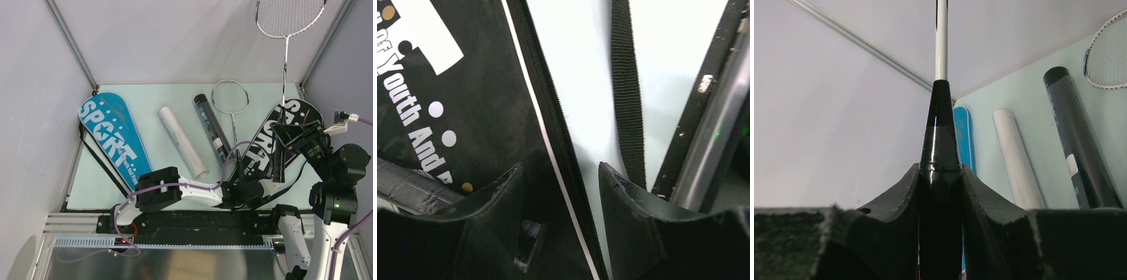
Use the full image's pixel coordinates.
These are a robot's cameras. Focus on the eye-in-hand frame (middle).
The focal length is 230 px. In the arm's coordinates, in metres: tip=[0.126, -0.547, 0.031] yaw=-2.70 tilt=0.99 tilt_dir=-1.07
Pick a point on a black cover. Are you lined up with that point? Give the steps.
Black cover: at (475, 93)
Where the gripper would land if lowered vertically: (562, 169)
Offset right in the image ≈ -0.064 m
Offset up in the image ≈ 0.056 m
Image right, in the arm's axes = (cos(yaw), sin(yaw)) = (cos(-2.70), sin(-2.70)) = (-0.904, -0.427)
Image up, in the arm's axes = (-sin(yaw), cos(yaw)) = (0.427, -0.904)
Move = offset right × image right + offset up × image up = -0.064 × (-0.904, -0.427) + 0.056 × (0.427, -0.904) = (0.082, -0.023) m
New position = tip + move = (0.126, -0.547) + (0.082, -0.023) = (0.208, -0.570) m
Length of the move = √(0.082² + (-0.023)²) = 0.085 m
Lined up (within 0.02 m)? 0.085 ≥ 0.02, so no
